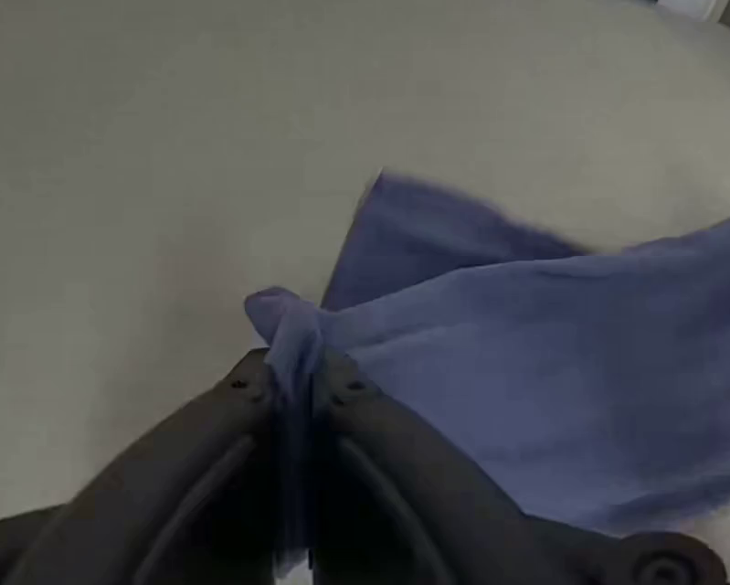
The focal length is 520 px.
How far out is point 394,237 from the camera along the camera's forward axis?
42.2cm

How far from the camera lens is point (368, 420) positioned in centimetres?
9.4

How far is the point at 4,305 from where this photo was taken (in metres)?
0.315

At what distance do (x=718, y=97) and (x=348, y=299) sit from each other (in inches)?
31.44

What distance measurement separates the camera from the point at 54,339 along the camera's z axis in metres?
0.316

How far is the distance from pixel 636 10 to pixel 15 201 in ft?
3.843

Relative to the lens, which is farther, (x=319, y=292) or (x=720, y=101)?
(x=720, y=101)

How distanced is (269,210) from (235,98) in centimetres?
15.6

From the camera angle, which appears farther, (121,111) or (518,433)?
(121,111)

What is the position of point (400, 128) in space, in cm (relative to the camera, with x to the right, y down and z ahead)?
(3.8, -16.5, 51.0)

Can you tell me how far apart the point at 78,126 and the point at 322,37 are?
0.328 metres

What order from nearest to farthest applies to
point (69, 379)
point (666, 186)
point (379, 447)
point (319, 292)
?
point (379, 447) → point (69, 379) → point (319, 292) → point (666, 186)

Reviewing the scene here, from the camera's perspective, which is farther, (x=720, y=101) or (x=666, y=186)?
(x=720, y=101)

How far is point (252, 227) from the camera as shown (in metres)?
0.403

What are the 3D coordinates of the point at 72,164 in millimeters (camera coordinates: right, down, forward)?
(-255, -101, 394)

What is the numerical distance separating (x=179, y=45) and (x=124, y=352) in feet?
1.272

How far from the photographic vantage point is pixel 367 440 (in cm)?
8.9

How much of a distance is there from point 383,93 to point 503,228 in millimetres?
213

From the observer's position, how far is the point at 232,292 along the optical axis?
0.368 meters

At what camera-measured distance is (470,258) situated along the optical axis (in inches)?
16.68

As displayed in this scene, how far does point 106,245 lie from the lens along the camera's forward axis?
362mm

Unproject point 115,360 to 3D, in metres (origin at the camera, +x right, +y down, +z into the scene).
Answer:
(-0.161, 0.053, 0.320)

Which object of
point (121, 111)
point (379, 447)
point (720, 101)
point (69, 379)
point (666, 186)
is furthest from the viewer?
point (720, 101)
